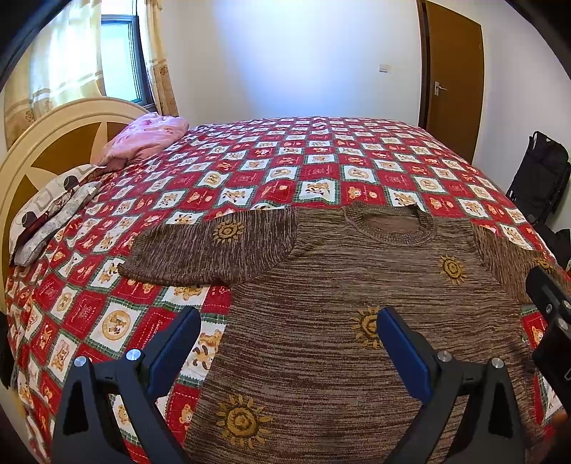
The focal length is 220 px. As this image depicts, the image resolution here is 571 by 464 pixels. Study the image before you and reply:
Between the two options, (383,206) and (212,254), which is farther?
(383,206)

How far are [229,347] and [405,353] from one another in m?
0.19

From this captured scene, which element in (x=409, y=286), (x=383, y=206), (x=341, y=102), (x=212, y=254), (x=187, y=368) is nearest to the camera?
(x=187, y=368)

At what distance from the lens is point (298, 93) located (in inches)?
69.88

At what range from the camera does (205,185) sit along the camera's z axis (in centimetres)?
53.9

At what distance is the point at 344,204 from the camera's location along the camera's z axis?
1.349 feet

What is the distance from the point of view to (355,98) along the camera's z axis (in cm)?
174.9

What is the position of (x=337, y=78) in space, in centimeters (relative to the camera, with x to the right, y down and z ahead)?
(48.1, -162.3, 163.7)

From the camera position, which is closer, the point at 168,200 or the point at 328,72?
the point at 168,200

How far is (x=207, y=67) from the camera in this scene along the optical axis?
61.27 inches

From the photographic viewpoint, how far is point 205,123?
1.99 m

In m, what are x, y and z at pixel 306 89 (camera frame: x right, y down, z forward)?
(0.185, -1.527, 1.742)

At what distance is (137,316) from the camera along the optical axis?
0.25 metres

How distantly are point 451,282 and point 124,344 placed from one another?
46.2cm

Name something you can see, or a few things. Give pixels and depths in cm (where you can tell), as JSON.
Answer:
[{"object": "red patchwork bedspread", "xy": [285, 167], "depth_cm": 55.5}, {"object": "cream headboard", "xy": [53, 142]}, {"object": "brown knitted sweater", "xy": [356, 286], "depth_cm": 26.4}]

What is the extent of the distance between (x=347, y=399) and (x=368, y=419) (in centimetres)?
3.1

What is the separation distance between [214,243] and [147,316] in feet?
0.53

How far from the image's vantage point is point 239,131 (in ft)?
3.35
